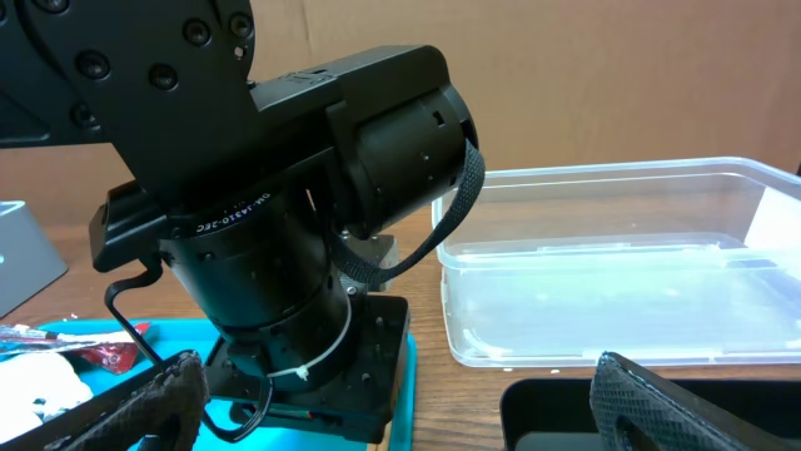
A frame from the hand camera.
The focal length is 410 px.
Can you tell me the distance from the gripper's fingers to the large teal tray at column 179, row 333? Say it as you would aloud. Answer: Thirty-eight centimetres.
